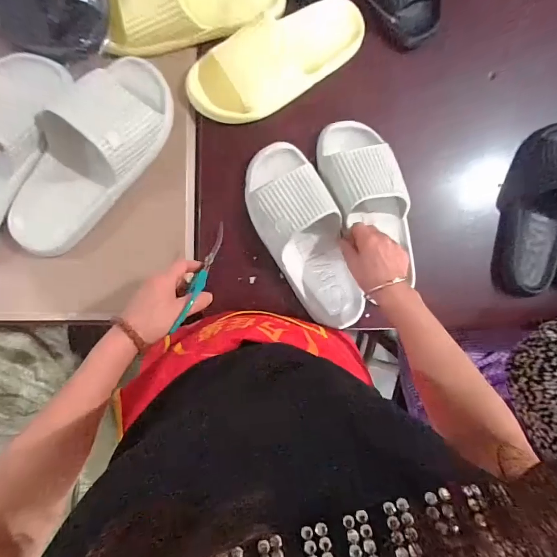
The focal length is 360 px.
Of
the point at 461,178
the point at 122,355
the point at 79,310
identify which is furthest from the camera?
the point at 461,178

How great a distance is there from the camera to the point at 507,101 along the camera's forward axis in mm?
918

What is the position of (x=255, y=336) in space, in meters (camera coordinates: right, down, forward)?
(-0.023, 0.057, 0.354)

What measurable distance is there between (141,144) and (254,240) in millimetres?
194

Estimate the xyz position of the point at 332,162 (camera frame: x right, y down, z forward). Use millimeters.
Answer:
(75, -161, 498)

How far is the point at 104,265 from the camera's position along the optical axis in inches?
19.20

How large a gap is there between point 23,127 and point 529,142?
718 mm

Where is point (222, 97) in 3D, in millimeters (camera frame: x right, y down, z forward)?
(-75, -245, 484)

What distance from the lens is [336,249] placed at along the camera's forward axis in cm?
51.6

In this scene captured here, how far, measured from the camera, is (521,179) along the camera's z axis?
1.840 ft

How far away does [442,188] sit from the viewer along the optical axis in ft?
3.81

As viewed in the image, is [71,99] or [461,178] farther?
[461,178]

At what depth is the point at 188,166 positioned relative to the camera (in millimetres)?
514

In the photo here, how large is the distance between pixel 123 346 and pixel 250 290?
20.7cm

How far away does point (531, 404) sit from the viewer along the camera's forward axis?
0.50 meters

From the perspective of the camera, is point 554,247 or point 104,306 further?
point 554,247

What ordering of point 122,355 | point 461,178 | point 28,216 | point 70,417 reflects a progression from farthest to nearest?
point 461,178 → point 28,216 → point 122,355 → point 70,417

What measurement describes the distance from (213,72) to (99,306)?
1.158 ft

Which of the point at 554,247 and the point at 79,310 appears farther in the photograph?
the point at 554,247

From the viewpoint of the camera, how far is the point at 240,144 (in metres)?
0.51

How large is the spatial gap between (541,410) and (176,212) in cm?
57.0

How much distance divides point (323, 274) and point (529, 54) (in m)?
0.81

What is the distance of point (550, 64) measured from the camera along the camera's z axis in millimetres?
808
